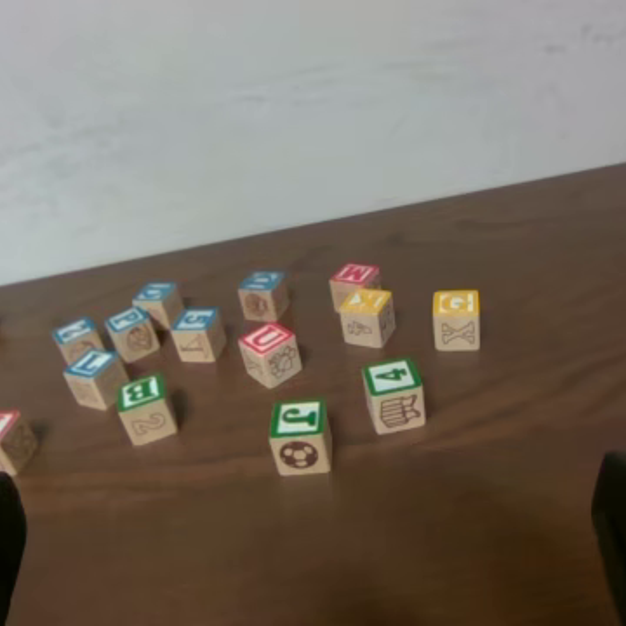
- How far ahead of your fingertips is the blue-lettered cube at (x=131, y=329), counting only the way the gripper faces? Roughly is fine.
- 32 cm.
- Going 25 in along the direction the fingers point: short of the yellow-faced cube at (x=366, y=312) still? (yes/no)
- No.
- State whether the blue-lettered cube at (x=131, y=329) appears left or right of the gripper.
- Left.
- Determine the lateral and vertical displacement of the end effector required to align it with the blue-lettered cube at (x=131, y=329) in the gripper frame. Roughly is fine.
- Left 13 cm and down 13 cm.
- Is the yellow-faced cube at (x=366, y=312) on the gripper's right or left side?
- Right.
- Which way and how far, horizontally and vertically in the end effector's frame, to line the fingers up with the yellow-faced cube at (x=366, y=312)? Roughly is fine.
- Right 5 cm and down 9 cm.
